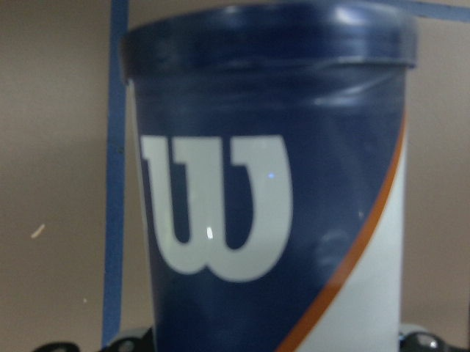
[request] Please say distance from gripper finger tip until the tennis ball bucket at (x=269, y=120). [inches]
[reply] 3.9 inches.
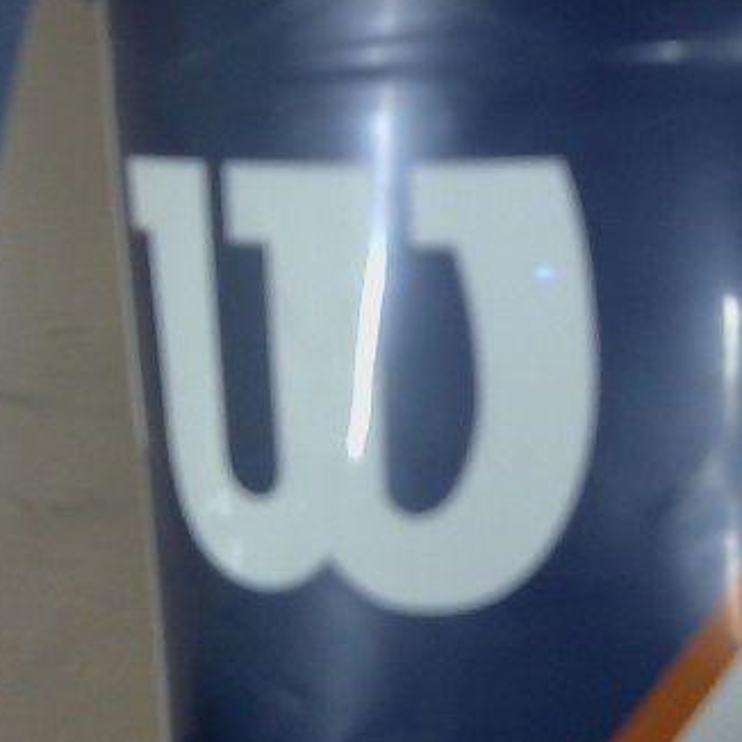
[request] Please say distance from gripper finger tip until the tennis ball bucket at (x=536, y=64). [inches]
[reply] 3.8 inches.
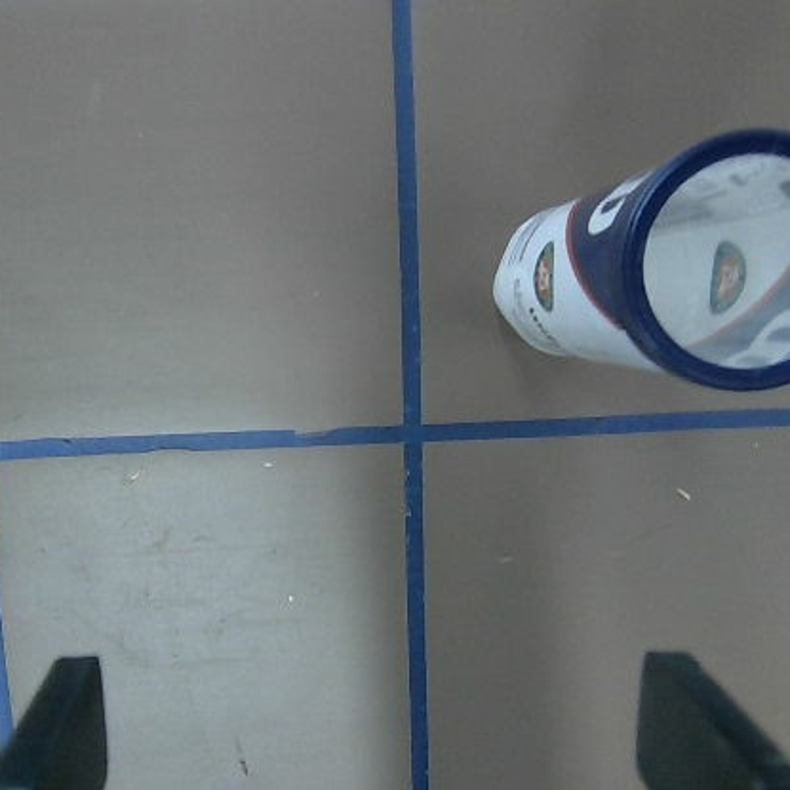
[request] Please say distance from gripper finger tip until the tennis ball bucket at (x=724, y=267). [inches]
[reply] 9.0 inches.
